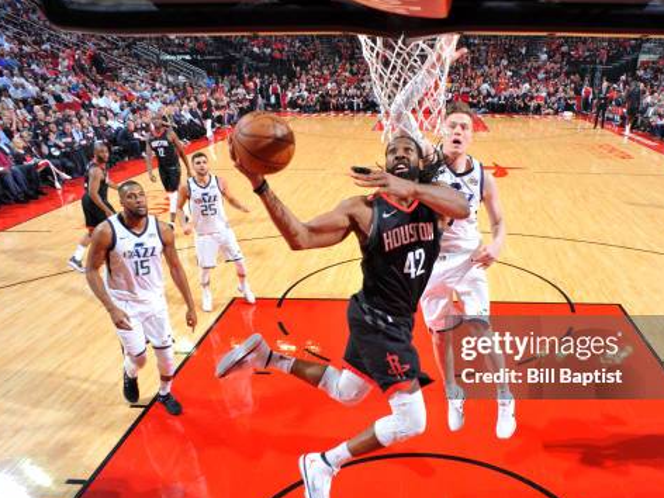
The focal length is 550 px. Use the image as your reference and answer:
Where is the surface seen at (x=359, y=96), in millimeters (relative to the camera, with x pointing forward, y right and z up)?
(25265, 1286, 7009)

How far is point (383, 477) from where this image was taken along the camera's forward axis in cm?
353

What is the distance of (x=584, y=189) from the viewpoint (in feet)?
36.8

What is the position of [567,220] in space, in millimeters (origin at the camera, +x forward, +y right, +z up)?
(9100, 4021, 493)

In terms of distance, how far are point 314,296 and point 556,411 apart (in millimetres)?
3031

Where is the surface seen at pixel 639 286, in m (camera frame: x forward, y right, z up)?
(6.35, 3.70, -0.45)

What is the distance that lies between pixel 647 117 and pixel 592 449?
1916 centimetres

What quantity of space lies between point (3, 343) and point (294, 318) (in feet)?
9.39

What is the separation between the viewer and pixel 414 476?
3.52 meters

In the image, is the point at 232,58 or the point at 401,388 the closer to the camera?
the point at 401,388

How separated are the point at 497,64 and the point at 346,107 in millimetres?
8281

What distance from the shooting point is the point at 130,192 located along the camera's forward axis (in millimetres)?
3958

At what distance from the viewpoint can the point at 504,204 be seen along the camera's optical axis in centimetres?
1009

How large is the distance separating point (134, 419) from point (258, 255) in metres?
3.79

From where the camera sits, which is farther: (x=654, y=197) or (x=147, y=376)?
(x=654, y=197)

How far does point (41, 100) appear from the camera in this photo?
50.3 feet

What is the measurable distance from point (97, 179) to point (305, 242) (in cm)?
455

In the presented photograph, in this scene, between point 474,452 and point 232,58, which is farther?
point 232,58

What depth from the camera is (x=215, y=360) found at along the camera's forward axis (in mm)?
5073

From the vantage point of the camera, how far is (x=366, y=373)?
317cm

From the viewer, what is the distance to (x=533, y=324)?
214 inches

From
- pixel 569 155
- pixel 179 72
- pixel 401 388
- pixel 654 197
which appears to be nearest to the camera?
pixel 401 388

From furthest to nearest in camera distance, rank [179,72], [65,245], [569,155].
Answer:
1. [179,72]
2. [569,155]
3. [65,245]
